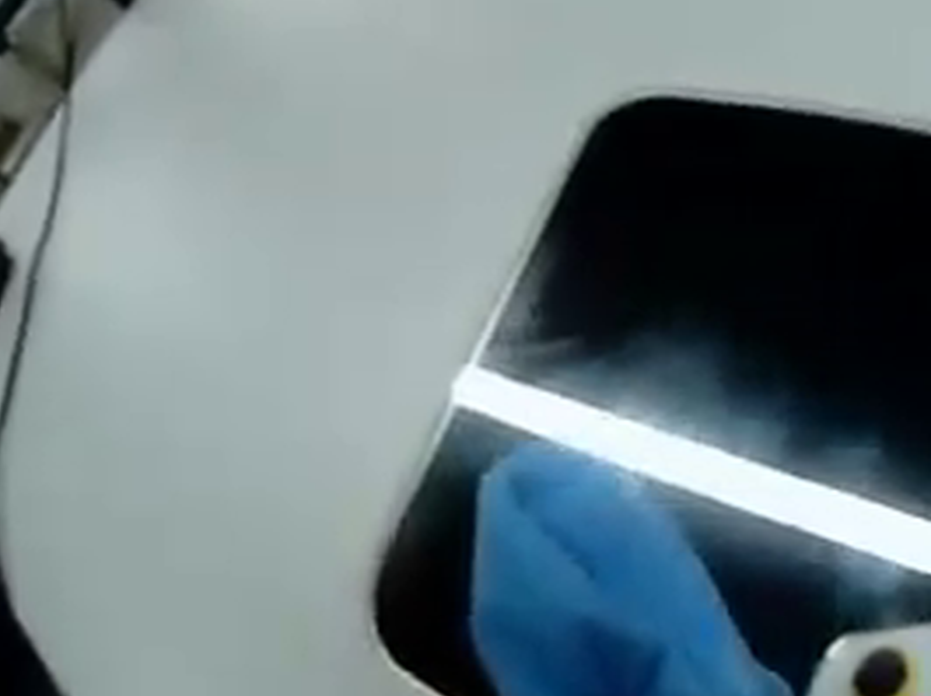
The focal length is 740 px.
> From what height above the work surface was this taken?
5.5 in.
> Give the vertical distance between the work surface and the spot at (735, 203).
0.0 in.
